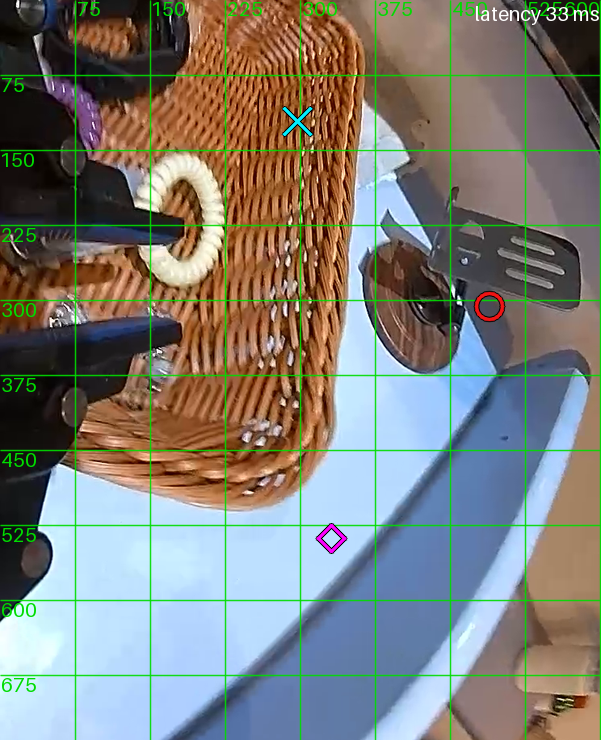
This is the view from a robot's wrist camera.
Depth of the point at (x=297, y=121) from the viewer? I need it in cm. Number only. 24.5
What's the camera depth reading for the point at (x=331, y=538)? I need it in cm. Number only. 24.2
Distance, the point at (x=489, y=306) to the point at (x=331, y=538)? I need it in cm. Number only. 25.7
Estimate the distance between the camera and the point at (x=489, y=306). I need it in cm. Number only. 40.3
